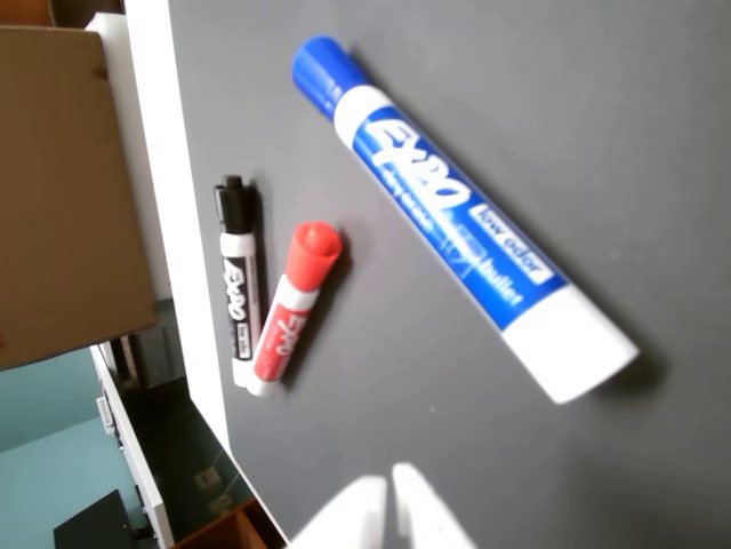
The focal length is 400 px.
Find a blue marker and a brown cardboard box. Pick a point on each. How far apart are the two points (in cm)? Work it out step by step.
Blue marker: pixel (457, 217), depth ≈ 9.2 cm
Brown cardboard box: pixel (63, 195), depth ≈ 54.9 cm
Gap across the image ≈ 44.9 cm
Depth gap = 54.9 - 9.2 = 45.7 cm
Straight-line distance = sqrt(gap across the image^2 + depth gap^2) = sqrt(44.9^2 + 45.7^2) = 64.1 cm
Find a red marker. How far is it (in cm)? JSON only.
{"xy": [295, 307], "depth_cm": 17.2}
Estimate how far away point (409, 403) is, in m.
0.146
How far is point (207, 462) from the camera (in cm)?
258.9
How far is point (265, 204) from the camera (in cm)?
20.0
